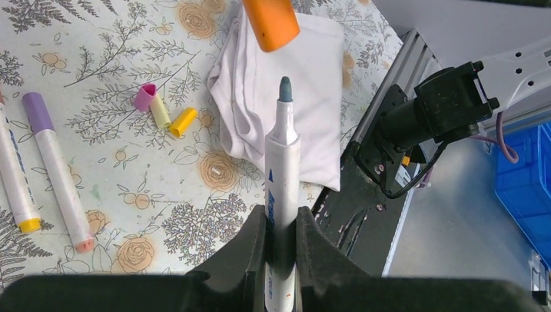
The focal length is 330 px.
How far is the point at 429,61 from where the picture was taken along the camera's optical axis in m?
0.681

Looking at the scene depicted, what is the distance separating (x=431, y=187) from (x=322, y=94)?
10.54 inches

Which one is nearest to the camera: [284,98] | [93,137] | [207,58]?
[284,98]

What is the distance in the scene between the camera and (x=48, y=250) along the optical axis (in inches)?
9.00

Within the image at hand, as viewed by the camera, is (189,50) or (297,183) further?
(189,50)

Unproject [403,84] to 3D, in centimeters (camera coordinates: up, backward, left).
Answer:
(12.6, -58.4, -22.7)

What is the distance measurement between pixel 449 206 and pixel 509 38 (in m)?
0.352

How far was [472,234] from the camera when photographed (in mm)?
560

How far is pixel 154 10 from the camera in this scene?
343 mm

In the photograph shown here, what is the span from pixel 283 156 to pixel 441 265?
0.474m

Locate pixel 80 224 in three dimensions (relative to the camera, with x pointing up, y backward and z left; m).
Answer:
(-0.049, -0.235, 0.137)

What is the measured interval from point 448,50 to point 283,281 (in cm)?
71.6

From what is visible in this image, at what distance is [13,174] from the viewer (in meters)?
0.224

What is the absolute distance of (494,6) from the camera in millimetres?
597

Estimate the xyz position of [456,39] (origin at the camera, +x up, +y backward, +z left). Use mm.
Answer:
(237, -664, -369)

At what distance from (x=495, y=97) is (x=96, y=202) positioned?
0.412 m

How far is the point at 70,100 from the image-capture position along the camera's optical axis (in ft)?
0.885

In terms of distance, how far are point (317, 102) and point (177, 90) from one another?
0.529 ft

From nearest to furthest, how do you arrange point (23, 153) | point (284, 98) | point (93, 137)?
point (284, 98)
point (23, 153)
point (93, 137)

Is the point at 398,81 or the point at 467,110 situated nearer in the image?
the point at 467,110

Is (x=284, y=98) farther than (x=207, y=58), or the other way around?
(x=207, y=58)

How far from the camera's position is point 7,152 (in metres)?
0.226

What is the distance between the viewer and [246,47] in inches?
14.16
